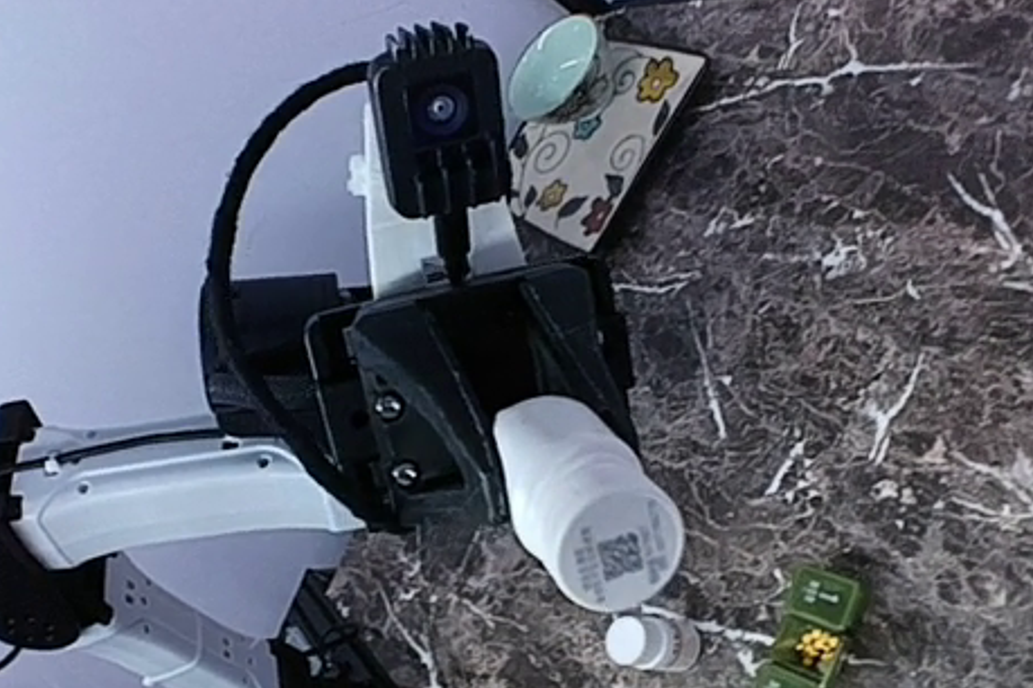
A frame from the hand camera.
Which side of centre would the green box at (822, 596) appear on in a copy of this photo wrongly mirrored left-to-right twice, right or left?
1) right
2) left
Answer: 1)
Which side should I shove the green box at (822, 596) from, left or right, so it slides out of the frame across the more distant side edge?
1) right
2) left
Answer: 1)
